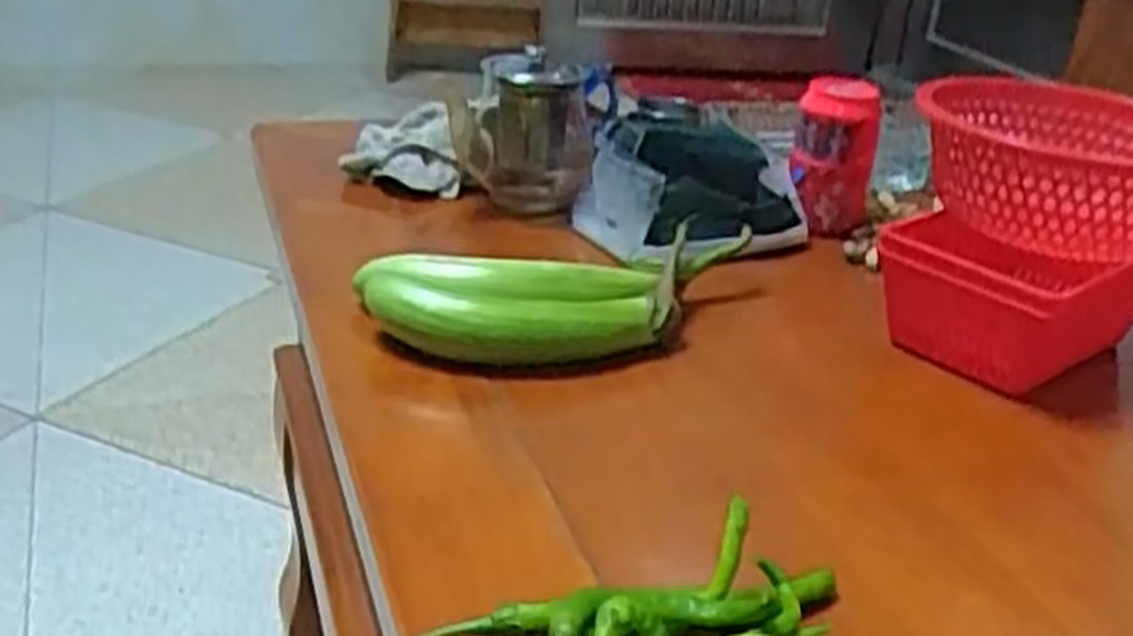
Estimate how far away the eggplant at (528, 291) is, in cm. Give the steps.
Edge pixels: (352, 286), (750, 240)
Real span ≈ 22.7 cm
Span in the image = sqrt((750 - 352)^2 + (286 - 240)^2) = 401 px
Focal length ≈ 1190 px
Depth = focal length * real span / span in the image = 1190 * 22.7 / 401 = 67.4 cm
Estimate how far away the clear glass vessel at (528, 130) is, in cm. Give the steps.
Edge pixels: (529, 45), (529, 214)
Real span ≈ 11.8 cm
Span in the image = 214 - 45 = 169 px
Depth = focal length * real span / span in the image = 1190 * 11.8 / 169 = 83.1 cm
